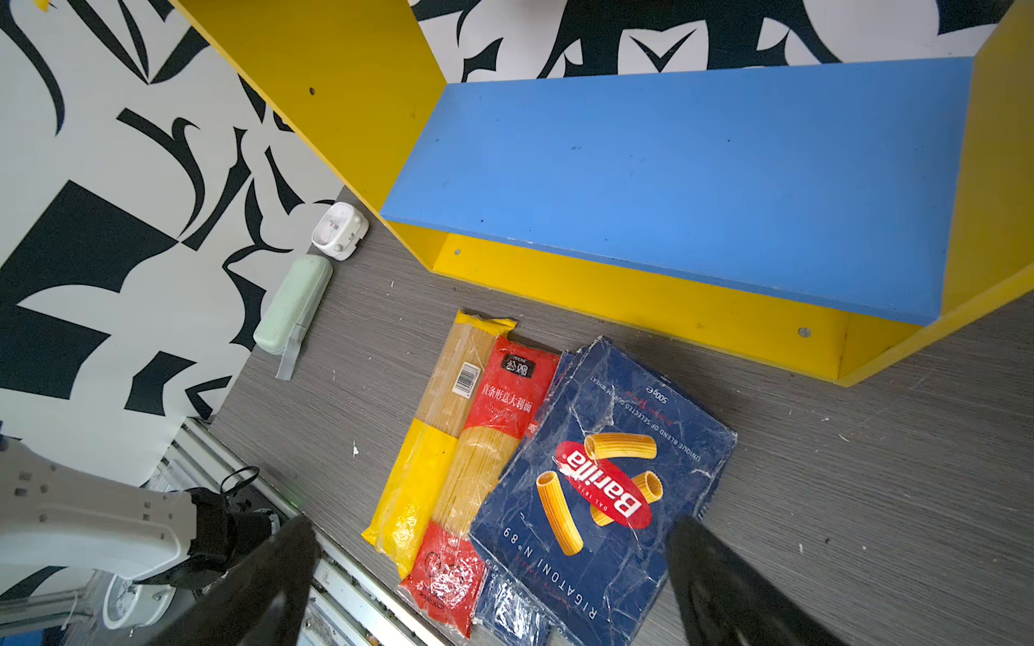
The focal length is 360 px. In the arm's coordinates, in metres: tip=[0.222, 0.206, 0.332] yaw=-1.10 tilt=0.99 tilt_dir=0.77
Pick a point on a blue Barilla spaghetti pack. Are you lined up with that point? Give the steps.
Blue Barilla spaghetti pack: pixel (619, 465)
Where the gripper would land if lowered vertically: (610, 520)
Error right in the image ≈ 0.012 m
Error up in the image ≈ 0.039 m
Image right, in the arm's axes = (cos(yaw), sin(yaw)) = (cos(-1.10), sin(-1.10)) = (0.454, -0.891)
Image up, in the arm's axes = (-sin(yaw), cos(yaw)) = (0.891, 0.454)
Move = error right × image right + error up × image up = 0.012 × (0.454, -0.891) + 0.039 × (0.891, 0.454) = (0.040, 0.007) m
Target = tip + move = (0.222, 0.206) + (0.040, 0.007) = (0.262, 0.213) m
Distance to move = √(0.040² + 0.007²) = 0.041 m
Lined up (within 0.02 m)? 0.041 ≥ 0.02, so no
